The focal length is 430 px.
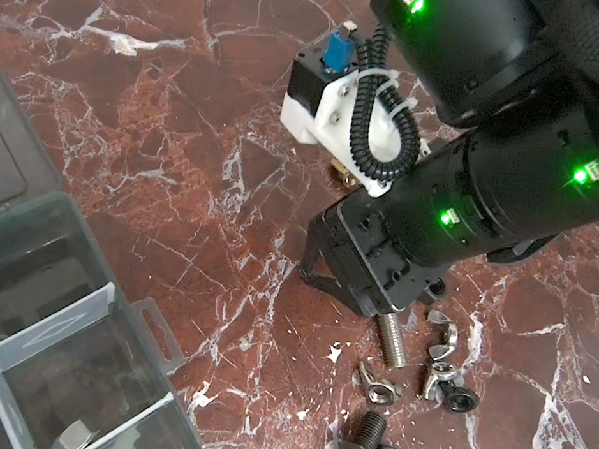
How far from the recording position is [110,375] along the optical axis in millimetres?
251

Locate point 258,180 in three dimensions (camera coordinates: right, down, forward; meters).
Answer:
(-0.036, -0.032, 0.358)

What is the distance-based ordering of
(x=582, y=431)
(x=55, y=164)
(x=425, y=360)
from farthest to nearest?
(x=582, y=431) → (x=425, y=360) → (x=55, y=164)

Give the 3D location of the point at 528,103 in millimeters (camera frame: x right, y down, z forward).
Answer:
(88, -43, 191)

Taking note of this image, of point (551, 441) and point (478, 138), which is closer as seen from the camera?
point (478, 138)

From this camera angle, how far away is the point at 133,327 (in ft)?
0.74

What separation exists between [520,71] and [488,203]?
0.05m

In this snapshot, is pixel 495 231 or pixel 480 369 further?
pixel 480 369

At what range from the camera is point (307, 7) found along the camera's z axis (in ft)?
1.54

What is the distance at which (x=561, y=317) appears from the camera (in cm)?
42.9

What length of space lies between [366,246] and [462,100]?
87 mm

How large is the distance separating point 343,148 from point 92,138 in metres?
0.19

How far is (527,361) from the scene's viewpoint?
39.2 cm

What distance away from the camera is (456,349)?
14.46 inches

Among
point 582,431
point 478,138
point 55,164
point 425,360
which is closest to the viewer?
point 478,138

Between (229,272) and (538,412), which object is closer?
(229,272)

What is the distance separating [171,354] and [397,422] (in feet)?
0.59

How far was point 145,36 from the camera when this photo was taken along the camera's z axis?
0.37 meters

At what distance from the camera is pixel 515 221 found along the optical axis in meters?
0.20

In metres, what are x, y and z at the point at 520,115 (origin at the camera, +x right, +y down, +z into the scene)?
(0.086, -0.040, 0.194)

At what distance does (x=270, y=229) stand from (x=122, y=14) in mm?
220

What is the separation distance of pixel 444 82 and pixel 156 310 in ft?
0.59

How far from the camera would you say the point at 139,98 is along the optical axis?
13.57 inches
